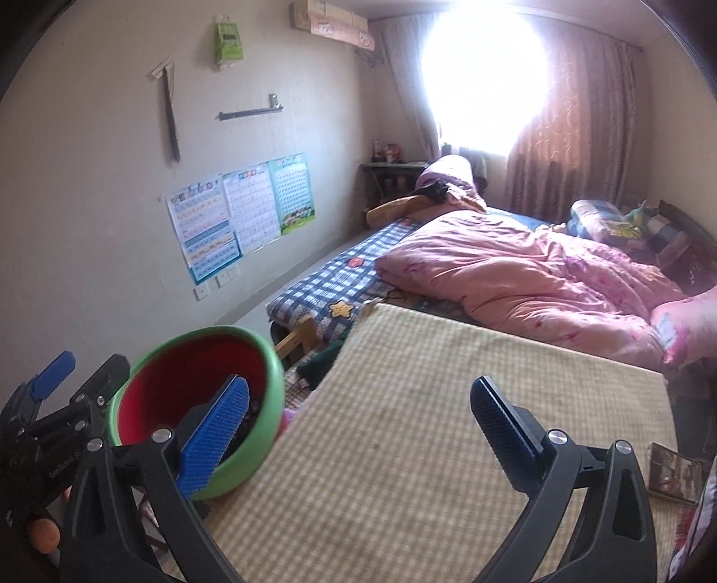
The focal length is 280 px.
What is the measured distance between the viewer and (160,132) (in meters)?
0.944

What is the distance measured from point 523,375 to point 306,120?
86.39 inches

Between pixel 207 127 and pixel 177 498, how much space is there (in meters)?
1.746

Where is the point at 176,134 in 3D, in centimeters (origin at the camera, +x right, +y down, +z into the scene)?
(-97.7, -90.0, 102.5)

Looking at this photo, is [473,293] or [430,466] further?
[473,293]

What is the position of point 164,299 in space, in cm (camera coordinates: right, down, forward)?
(-109.6, -1.7, 127.7)

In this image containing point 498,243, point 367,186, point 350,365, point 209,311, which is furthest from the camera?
point 367,186

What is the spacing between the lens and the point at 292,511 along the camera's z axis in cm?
19.2

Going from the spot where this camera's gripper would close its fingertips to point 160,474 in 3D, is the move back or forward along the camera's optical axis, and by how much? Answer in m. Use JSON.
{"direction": "back", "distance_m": 0.084}

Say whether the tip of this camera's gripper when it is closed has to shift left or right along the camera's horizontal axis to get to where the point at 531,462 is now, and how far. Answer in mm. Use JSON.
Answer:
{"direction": "right", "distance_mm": 47}

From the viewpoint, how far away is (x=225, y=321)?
5.533 ft

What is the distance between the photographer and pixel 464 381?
0.303 metres

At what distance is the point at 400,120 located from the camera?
2.378 metres

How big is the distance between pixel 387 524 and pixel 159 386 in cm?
35.5

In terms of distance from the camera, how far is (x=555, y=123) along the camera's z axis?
61.39 inches

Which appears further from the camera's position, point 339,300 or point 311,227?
point 311,227

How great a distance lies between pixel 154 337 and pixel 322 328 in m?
1.106

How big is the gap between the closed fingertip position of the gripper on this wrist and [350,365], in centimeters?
21.3

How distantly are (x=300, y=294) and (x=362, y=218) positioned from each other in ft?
6.380

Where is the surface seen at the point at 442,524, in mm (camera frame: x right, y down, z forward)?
(72, 191, 173)

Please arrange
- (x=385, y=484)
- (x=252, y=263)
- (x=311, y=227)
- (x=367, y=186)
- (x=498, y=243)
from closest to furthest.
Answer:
(x=385, y=484)
(x=498, y=243)
(x=252, y=263)
(x=311, y=227)
(x=367, y=186)

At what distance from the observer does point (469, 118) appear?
2.039 m

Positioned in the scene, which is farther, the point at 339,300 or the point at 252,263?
the point at 252,263

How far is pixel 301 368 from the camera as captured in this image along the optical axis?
82.2cm

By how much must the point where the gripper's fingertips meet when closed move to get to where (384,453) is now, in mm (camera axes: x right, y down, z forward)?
(24, 110, 111)

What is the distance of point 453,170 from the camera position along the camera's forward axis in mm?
2041

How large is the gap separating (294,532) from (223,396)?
7.31 inches
